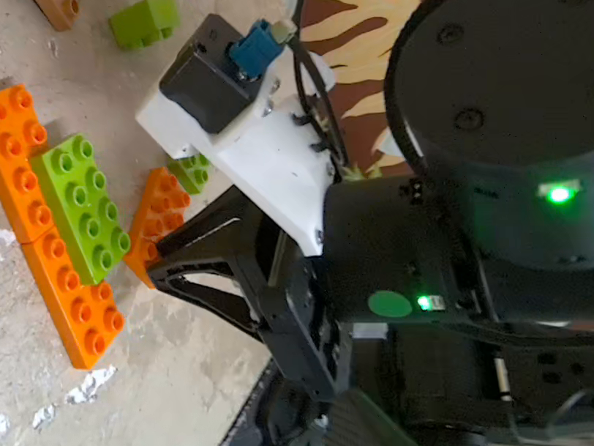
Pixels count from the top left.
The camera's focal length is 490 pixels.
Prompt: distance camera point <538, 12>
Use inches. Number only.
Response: 6

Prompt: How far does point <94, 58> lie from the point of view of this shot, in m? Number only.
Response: 0.26

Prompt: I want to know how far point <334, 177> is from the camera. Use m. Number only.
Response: 0.25

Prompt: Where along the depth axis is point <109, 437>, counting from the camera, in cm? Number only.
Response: 25

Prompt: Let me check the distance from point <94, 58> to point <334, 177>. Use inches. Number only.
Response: 6

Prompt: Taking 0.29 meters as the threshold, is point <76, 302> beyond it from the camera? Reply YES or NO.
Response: NO

